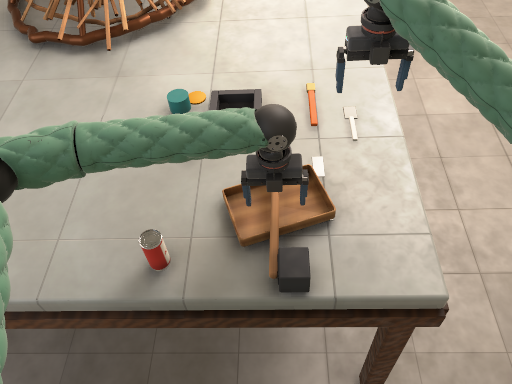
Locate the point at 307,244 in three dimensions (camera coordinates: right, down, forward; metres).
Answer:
(0.110, 0.112, 0.941)

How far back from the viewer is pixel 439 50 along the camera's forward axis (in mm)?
703

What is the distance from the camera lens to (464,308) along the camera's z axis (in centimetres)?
157.7

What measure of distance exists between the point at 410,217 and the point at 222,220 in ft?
1.363

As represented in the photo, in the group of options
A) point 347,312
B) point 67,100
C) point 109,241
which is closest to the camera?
point 347,312

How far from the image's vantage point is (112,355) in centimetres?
154.2

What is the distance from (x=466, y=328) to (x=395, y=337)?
2.094ft

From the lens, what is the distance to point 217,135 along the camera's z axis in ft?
2.471

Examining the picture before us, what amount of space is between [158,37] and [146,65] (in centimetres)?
16.0

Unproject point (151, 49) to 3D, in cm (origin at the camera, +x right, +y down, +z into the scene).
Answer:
(-34.4, -46.9, 145.2)

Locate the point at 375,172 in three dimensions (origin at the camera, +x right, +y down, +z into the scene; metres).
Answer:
(0.286, -0.047, 1.058)

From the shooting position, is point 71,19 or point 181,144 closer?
point 181,144

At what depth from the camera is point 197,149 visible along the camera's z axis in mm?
758

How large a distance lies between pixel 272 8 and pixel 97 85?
0.675m

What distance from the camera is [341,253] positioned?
922 millimetres

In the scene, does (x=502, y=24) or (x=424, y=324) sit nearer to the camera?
(x=424, y=324)

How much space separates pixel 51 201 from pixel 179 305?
1.407 feet

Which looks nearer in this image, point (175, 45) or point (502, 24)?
point (175, 45)

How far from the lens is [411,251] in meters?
0.915

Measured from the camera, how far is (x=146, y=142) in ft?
2.428

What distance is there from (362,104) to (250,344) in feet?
2.931

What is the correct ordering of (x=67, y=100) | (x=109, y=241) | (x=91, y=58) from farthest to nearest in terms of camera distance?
(x=91, y=58) → (x=67, y=100) → (x=109, y=241)

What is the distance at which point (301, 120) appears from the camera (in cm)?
119.0
